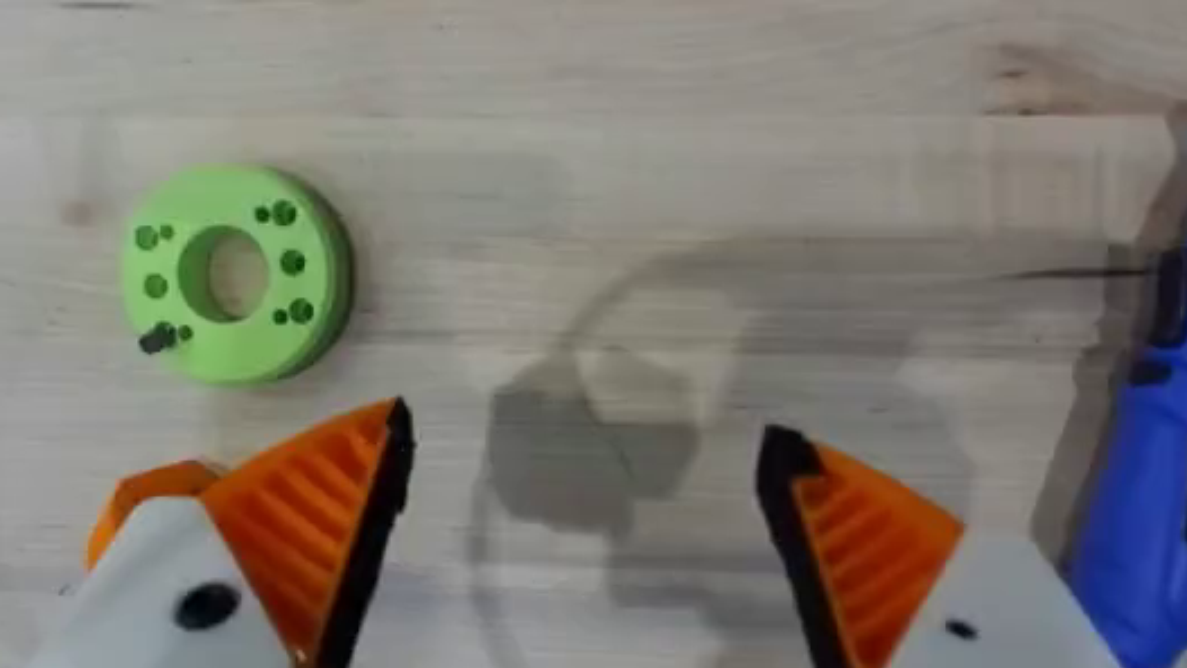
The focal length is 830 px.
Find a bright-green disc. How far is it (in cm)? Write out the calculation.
Pixel: (217, 201)
Opposite edges: (120, 274), (350, 274)
Span in pixels = 350 - 120 = 230 px
Actual span ~ 9.1 cm
Distance from the camera = focal length * actual span / span in pixels = 830 * 9.1 / 230 = 32.8 cm
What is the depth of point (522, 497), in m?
0.337
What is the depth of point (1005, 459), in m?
0.317
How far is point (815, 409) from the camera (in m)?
0.323
